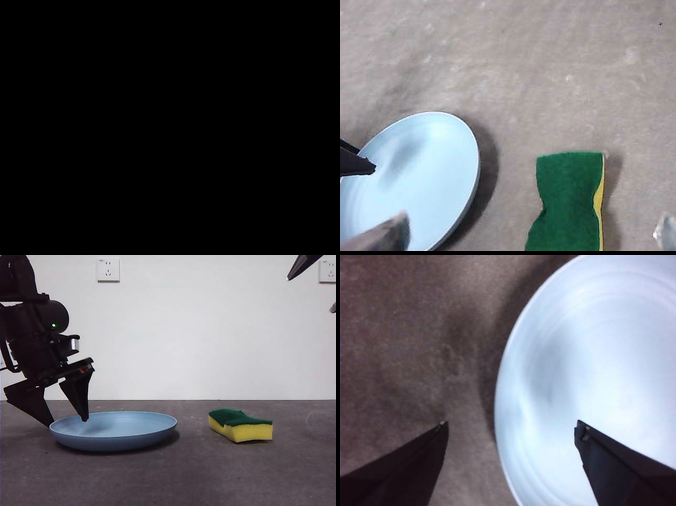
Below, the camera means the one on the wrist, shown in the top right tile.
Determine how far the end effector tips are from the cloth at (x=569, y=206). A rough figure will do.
21cm from the fingertips.

